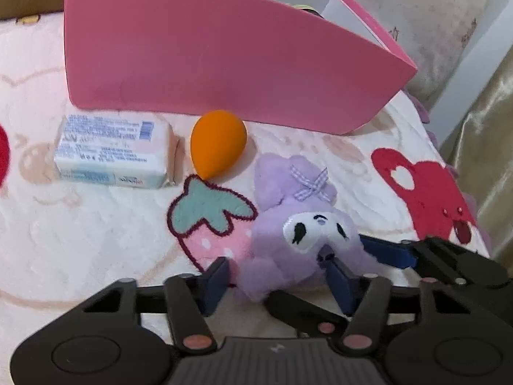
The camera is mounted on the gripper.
Q1. is the orange sponge at (x=219, y=134) thinner than 4 inches across
Write 1 for yes and 0 for no.
A1. 1

